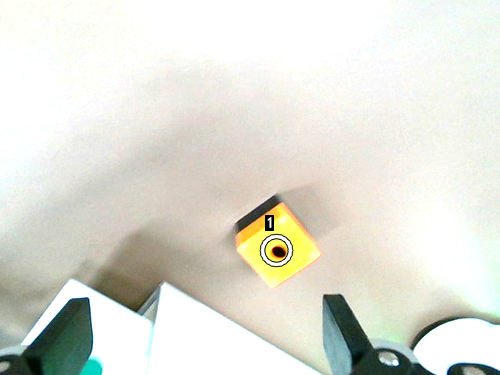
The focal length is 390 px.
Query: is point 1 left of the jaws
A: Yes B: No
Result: B
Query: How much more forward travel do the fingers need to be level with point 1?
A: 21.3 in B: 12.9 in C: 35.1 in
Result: B
